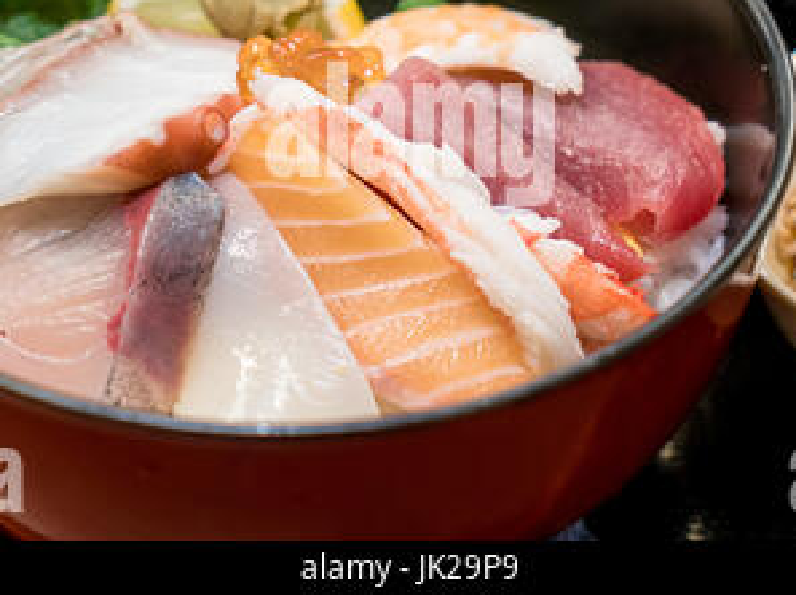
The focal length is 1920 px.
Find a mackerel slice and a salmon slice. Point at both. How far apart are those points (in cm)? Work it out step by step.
Mackerel slice: pixel (164, 290), depth ≈ 30.2 cm
Salmon slice: pixel (379, 277), depth ≈ 31.2 cm
Difference across the image ≈ 3.4 cm
Depth difference = 31.2 - 30.2 = 1.0 cm
Distance = √(difference across the image² + depth difference²) = √(3.4² + 1.0²) = 3.5 cm
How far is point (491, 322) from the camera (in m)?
0.309
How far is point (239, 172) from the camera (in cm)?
32.2
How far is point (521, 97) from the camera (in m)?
0.348
